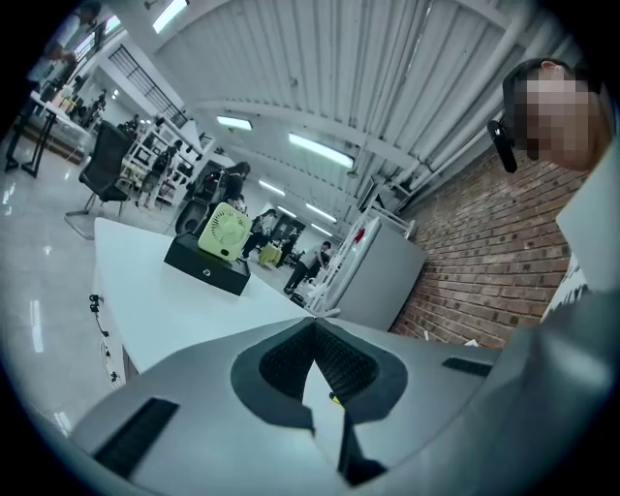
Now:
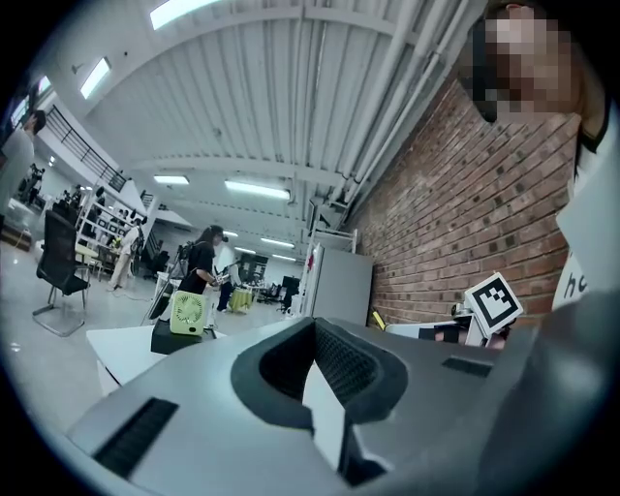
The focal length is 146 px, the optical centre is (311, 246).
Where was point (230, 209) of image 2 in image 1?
[284, 166]
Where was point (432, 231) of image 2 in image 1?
[506, 243]
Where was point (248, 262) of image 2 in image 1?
[286, 223]
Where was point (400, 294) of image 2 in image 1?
[447, 301]
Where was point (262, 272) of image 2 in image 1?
[296, 237]
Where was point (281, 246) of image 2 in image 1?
[323, 218]
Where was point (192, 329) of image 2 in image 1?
[224, 252]
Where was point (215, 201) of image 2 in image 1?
[272, 155]
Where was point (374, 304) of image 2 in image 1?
[411, 303]
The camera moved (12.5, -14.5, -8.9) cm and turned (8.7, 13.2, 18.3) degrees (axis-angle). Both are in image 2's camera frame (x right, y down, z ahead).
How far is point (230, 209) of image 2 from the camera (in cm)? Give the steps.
In image 1: (284, 166)
Lens distortion: too large to triangulate
Depth: about 382.5 cm
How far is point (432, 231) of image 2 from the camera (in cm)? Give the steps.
In image 1: (506, 243)
Lens distortion: too large to triangulate
Depth: about 74.3 cm
